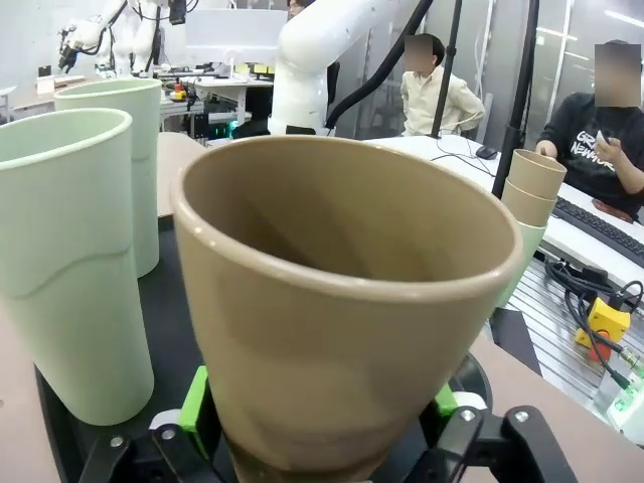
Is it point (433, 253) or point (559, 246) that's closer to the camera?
point (433, 253)
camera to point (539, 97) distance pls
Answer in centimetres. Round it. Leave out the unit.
205
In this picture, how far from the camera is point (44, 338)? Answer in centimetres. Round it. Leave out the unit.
12
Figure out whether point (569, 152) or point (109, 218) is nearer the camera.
point (109, 218)
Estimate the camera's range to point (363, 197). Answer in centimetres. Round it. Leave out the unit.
12
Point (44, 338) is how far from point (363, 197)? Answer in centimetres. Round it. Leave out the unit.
14
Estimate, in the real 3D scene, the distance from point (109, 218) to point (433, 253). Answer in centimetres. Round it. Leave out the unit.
11
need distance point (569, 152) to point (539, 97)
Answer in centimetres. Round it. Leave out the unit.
112
